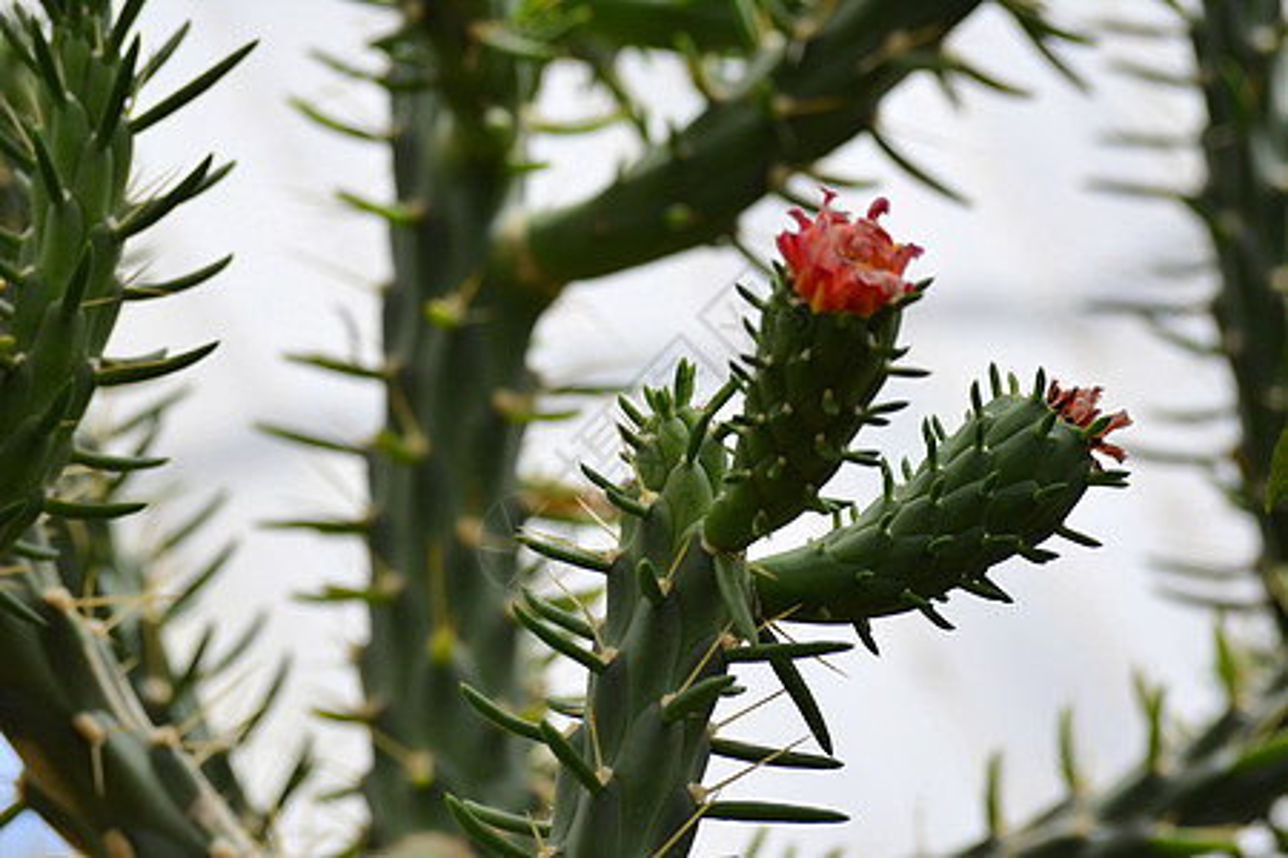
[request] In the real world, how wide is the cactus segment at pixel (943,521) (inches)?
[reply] 1.4 in.
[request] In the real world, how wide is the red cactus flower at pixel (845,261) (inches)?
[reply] 1.2 in.
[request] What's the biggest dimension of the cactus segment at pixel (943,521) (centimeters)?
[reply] 9.4 cm.
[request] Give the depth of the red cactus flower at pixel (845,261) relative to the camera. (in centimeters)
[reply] 58.3 cm.
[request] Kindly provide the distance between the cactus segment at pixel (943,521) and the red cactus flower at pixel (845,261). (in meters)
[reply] 0.072 m.
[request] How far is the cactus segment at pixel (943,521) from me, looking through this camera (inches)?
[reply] 24.3 in.
